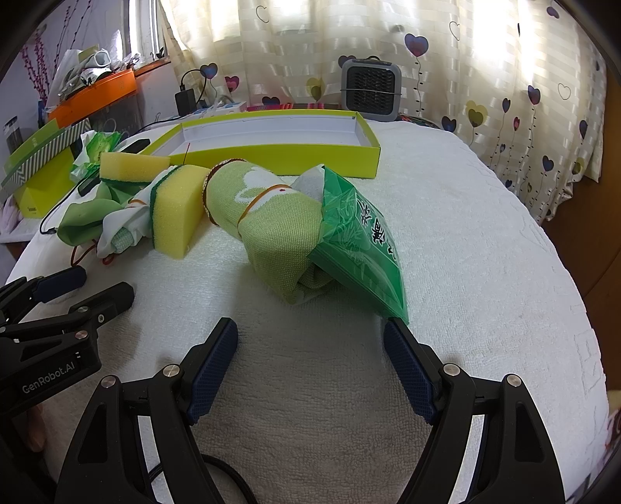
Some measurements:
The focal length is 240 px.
Query: Give the position of the green plastic packet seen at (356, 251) in the camera frame (x right, y up, z backward), in cm.
Result: (2.1, 0.4, -10.1)
